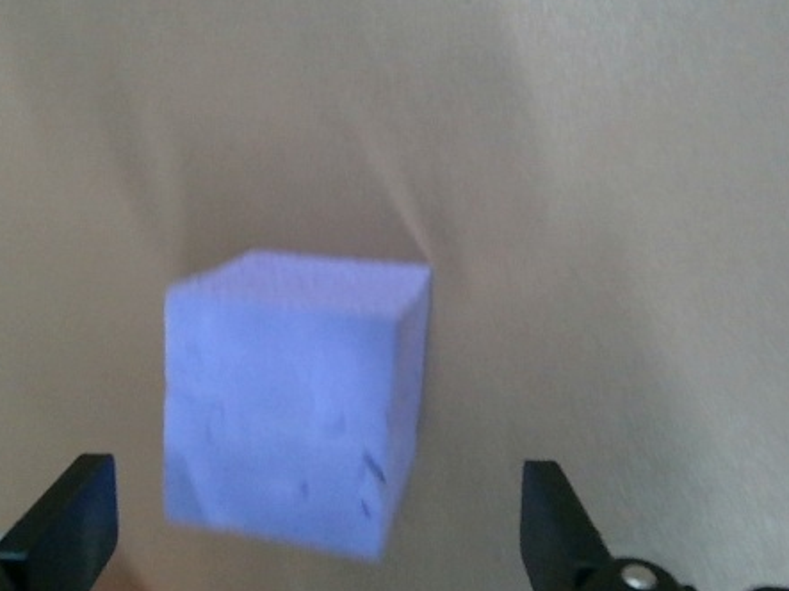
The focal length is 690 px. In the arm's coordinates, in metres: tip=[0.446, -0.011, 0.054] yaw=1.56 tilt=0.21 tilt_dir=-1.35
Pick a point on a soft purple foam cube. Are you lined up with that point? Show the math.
Soft purple foam cube: at (296, 351)
Where the gripper would land: (326, 485)
Gap right in the picture ≈ -0.006 m
Gap up in the picture ≈ 0.034 m
Picture right, in the arm's axes = (cos(yaw), sin(yaw)) = (cos(1.56), sin(1.56)) = (0.011, 1.000)
Picture up, in the arm's axes = (-sin(yaw), cos(yaw)) = (-1.000, 0.011)
Move = gap right * picture right + gap up * picture up = -0.006 * (0.011, 1.000) + 0.034 * (-1.000, 0.011) = (-0.034, -0.006) m
Goal = tip + move = (0.446, -0.011) + (-0.034, -0.006) = (0.412, -0.017) m
Length of the move = sqrt((-0.034)^2 + (-0.006)^2) = 0.035 m
Lined up (within 0.02 m)? 0.035 >= 0.02, so no
